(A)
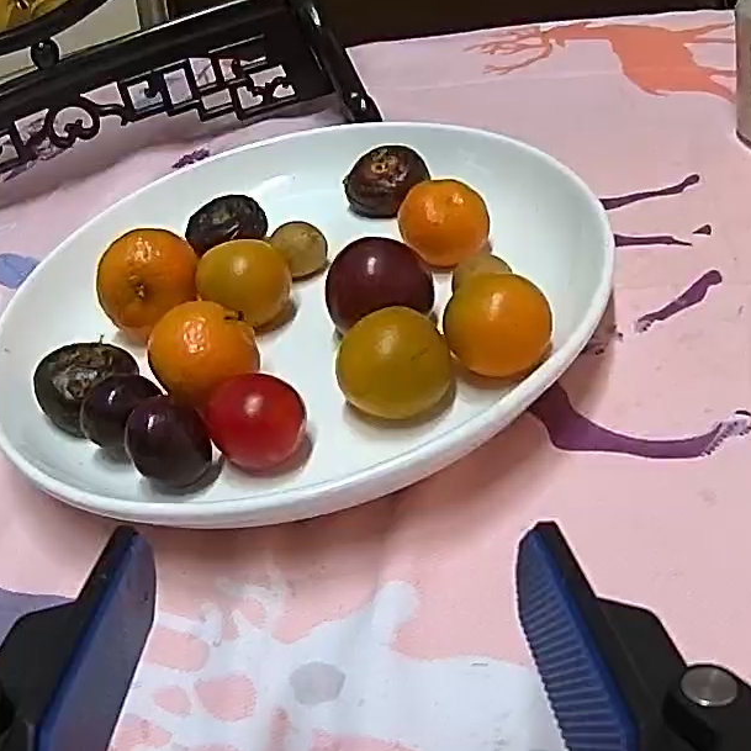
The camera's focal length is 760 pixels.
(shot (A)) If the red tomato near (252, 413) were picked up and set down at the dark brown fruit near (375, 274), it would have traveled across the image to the right.
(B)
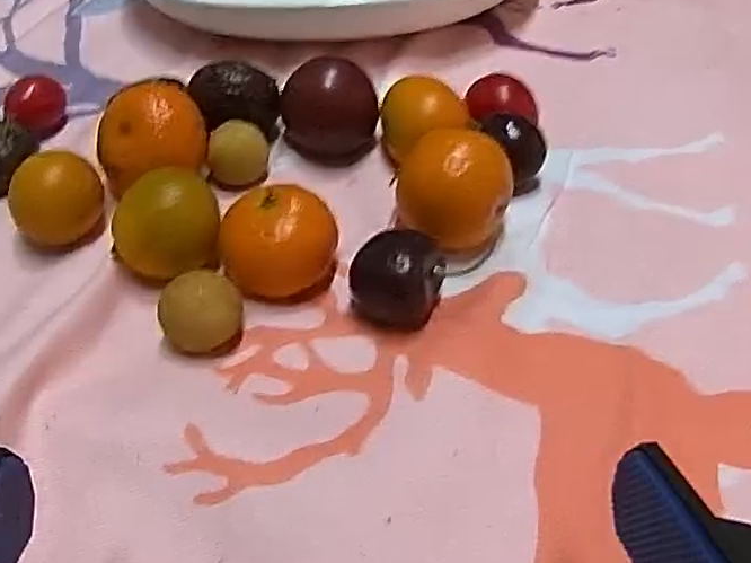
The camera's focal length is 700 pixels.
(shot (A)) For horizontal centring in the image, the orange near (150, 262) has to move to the right.
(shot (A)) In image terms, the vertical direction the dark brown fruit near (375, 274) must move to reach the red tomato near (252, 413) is down.
